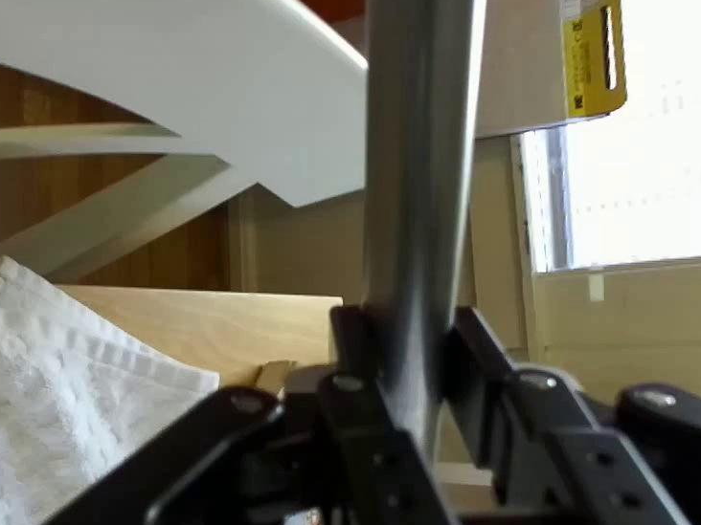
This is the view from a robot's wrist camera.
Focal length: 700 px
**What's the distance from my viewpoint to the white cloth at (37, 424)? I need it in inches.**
Close to 12.6 in.

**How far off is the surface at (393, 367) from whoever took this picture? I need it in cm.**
Somewhere near 15.6 cm.

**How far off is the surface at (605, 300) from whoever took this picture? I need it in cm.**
That's 116.1 cm.

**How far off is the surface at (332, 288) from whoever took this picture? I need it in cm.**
The surface at (332, 288) sits about 143.7 cm away.

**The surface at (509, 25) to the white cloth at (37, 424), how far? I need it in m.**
Approximately 1.095 m.

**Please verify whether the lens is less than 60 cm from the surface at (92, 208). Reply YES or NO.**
YES

